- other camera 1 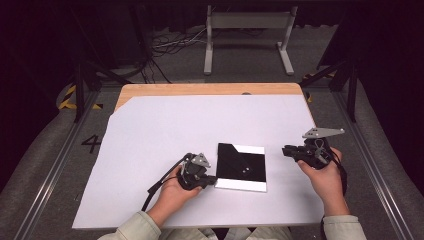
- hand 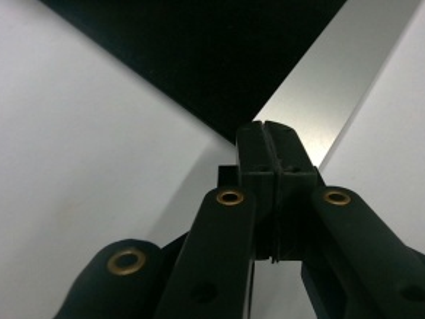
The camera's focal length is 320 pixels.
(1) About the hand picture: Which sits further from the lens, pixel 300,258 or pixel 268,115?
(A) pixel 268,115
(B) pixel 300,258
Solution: (A) pixel 268,115
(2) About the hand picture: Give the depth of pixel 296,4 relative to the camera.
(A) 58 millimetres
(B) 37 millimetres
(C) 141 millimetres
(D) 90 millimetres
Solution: (C) 141 millimetres
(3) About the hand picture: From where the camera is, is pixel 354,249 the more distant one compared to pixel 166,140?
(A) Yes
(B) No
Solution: (B) No
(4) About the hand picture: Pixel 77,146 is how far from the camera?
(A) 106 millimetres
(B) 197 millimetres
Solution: (A) 106 millimetres
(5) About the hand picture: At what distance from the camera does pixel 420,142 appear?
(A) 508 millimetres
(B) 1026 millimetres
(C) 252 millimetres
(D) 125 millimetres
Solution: (D) 125 millimetres
